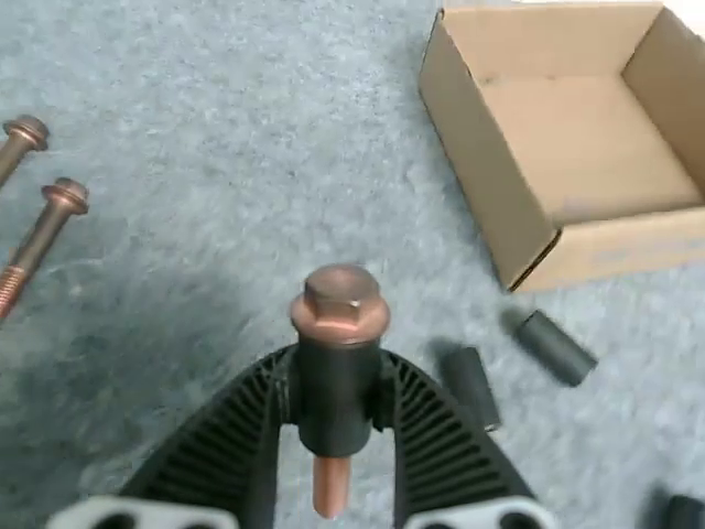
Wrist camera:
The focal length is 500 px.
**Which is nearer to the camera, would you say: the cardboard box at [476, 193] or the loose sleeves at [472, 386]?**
the loose sleeves

